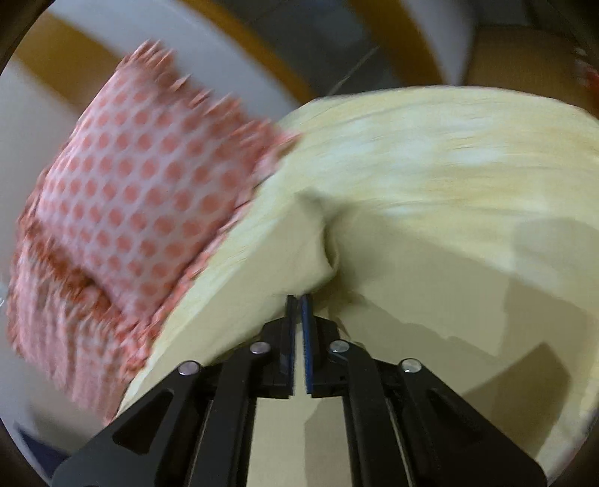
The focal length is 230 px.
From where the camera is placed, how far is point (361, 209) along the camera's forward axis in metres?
0.176

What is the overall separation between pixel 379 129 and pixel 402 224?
13.4cm

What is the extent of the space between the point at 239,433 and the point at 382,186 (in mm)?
184

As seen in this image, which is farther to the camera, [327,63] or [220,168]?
[327,63]

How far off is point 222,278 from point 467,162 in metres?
0.275

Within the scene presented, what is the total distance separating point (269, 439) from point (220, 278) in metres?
0.197

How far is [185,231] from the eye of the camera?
31.6 cm

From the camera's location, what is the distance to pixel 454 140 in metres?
0.146

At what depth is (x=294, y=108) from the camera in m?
0.560

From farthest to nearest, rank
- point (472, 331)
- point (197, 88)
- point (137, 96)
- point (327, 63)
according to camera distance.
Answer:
1. point (327, 63)
2. point (197, 88)
3. point (137, 96)
4. point (472, 331)

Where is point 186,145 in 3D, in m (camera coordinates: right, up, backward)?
(-0.170, 0.147, -0.292)

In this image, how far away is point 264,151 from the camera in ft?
1.184

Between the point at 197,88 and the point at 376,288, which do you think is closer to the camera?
the point at 376,288

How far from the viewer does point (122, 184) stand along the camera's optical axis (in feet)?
0.867

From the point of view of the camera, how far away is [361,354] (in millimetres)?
73

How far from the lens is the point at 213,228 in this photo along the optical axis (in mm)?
335

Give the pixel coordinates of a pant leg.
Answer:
(314, 239)

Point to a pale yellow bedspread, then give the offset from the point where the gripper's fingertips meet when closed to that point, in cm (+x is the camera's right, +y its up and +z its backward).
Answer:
(449, 149), offset (11.8, 11.2, -1.7)

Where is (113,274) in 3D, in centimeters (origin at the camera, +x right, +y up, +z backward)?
(-31.4, -5.2, -29.3)
